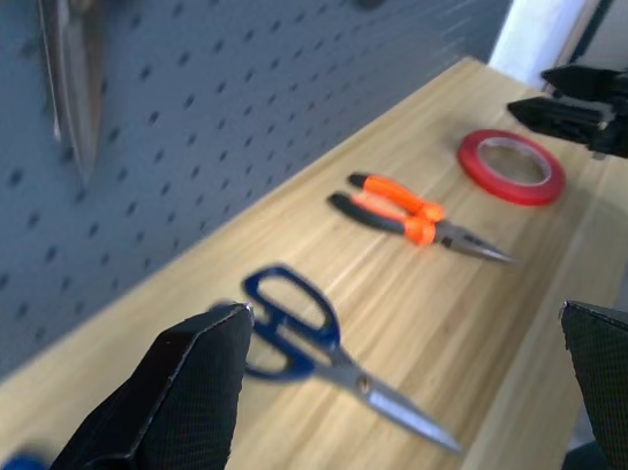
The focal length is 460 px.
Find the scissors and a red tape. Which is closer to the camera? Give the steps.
Scissors: at (426, 225), depth ≈ 36.6 cm
Red tape: at (526, 195), depth ≈ 41.8 cm
Depths: 36.6 < 41.8
Answer: scissors
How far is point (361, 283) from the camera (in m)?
0.33
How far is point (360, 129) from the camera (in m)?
0.46
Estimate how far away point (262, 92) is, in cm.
29.9
